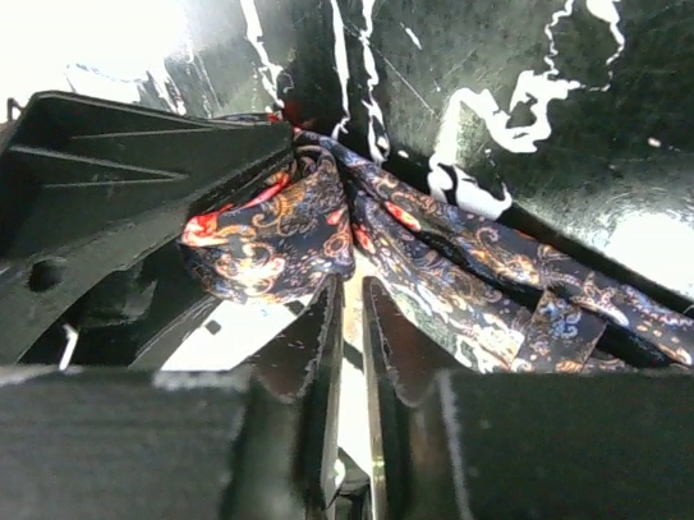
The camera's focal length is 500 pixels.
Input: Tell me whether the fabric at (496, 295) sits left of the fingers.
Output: No.
